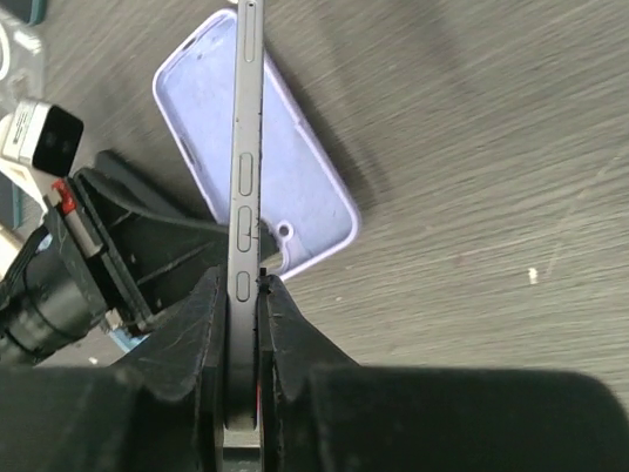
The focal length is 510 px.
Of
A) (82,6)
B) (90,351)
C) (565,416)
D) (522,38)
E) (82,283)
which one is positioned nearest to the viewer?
(565,416)

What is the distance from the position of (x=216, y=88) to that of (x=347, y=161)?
0.093 m

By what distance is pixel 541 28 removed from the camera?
8.72 inches

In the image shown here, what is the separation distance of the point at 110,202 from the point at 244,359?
0.663 feet

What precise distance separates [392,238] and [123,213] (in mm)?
152

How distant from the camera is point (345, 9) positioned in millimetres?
257

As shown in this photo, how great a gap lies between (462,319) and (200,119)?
7.72 inches

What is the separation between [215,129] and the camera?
313 mm

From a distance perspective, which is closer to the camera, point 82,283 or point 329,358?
point 329,358

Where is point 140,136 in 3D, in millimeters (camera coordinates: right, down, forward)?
(-127, -72, 357)

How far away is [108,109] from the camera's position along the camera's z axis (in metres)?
0.364

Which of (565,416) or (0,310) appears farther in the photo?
(0,310)

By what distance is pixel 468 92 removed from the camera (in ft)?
0.798

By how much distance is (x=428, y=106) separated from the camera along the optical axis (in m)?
0.254

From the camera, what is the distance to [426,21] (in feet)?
0.790

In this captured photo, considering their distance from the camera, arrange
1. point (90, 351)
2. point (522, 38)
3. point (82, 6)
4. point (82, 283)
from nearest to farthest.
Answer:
1. point (522, 38)
2. point (82, 283)
3. point (82, 6)
4. point (90, 351)

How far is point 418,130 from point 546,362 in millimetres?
132

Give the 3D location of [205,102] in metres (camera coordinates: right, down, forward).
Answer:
(-0.068, -0.083, 0.310)

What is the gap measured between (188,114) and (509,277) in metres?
0.211

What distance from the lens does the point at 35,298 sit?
0.268 meters

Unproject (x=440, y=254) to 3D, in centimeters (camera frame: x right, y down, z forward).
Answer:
(6.5, 0.9, 27.8)

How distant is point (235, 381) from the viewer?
0.346 ft

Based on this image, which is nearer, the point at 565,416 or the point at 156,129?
the point at 565,416
